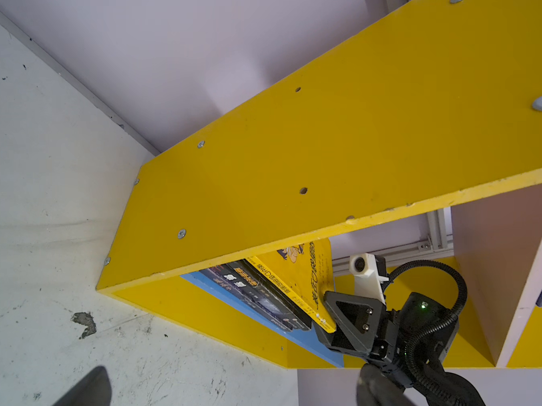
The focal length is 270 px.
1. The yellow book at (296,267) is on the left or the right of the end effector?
Right
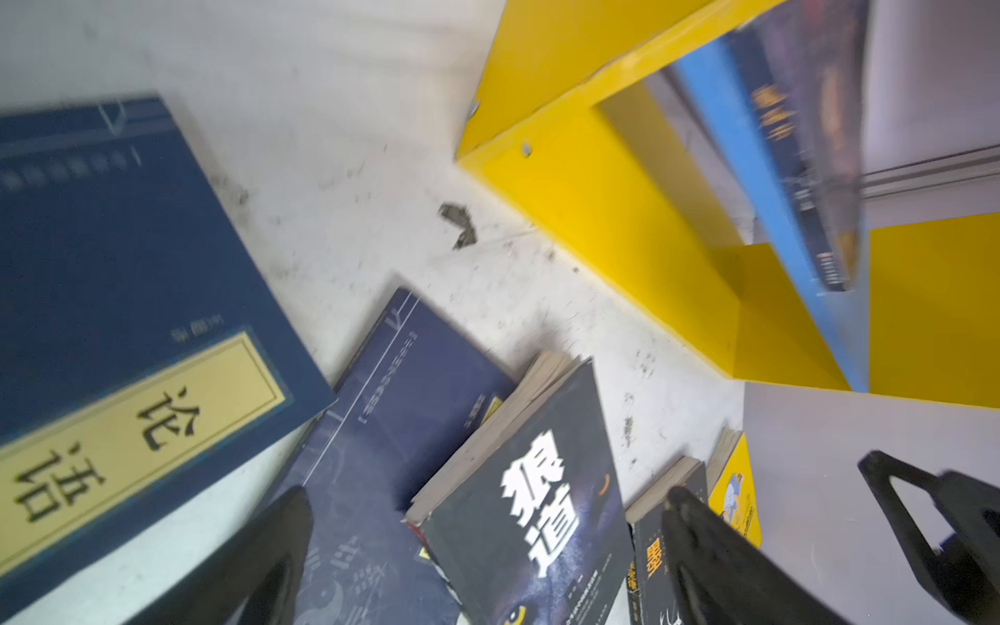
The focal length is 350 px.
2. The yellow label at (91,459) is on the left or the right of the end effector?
Left
